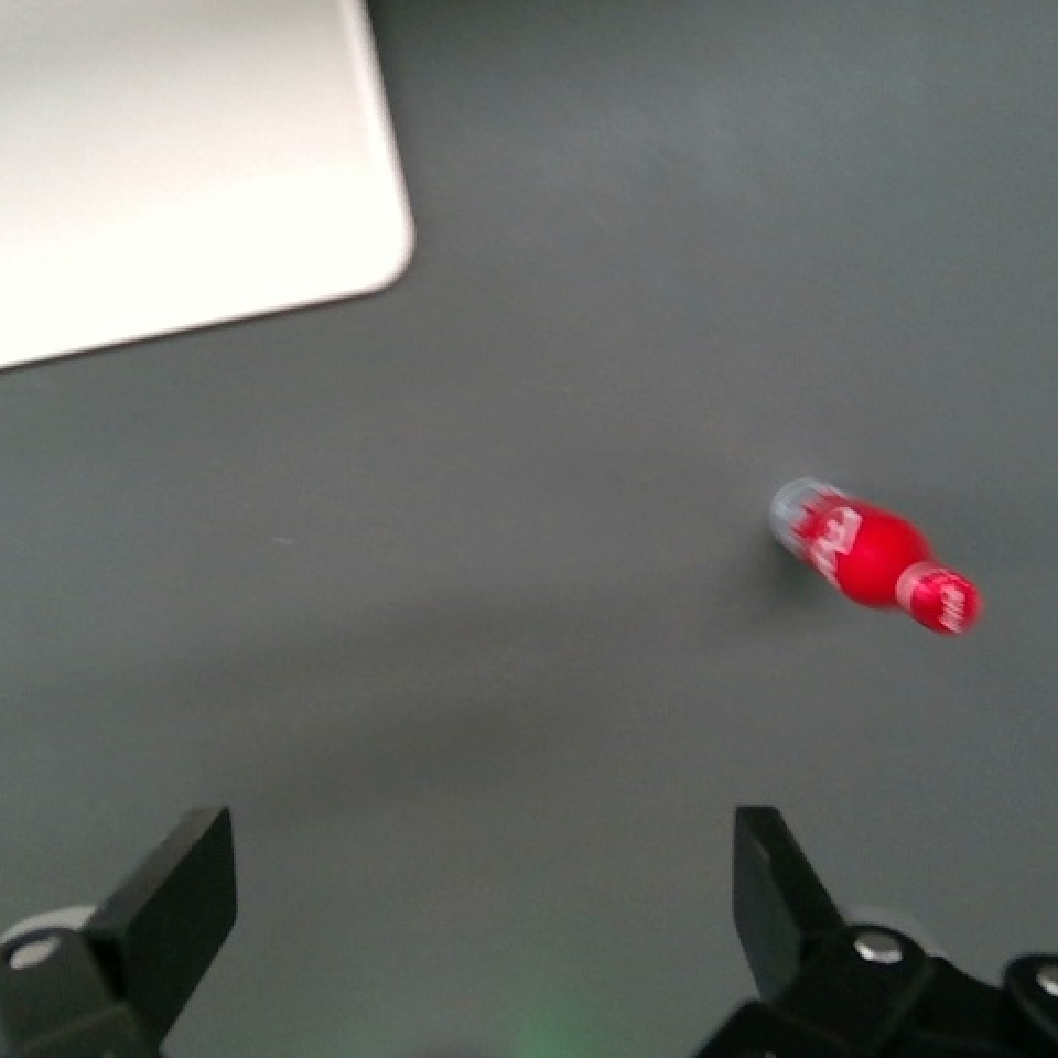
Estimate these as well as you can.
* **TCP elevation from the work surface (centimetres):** 39.7
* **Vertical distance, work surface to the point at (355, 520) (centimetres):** 0.0
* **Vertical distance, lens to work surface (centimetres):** 53.8
